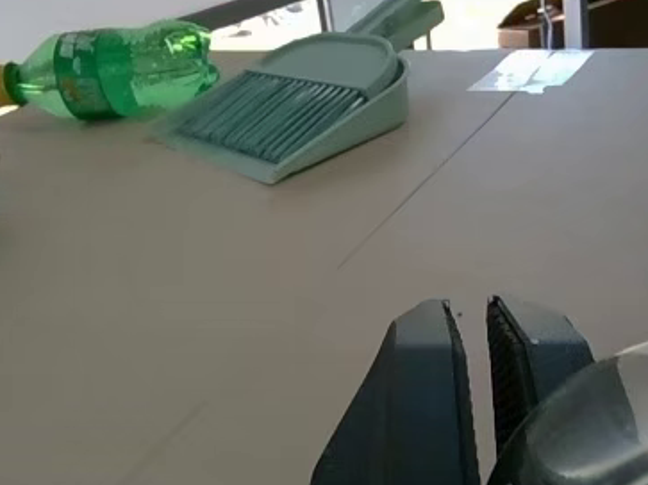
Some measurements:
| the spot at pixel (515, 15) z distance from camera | 165.6 centimeters. |
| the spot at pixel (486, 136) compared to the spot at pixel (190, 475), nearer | The spot at pixel (190, 475). |
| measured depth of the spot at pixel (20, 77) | 54.5 centimeters. |
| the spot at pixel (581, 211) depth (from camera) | 29.6 centimeters. |
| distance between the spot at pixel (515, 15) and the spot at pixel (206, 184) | 145.8 centimeters. |
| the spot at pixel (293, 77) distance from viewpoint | 45.8 centimeters. |
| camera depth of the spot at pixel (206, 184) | 39.4 centimeters. |
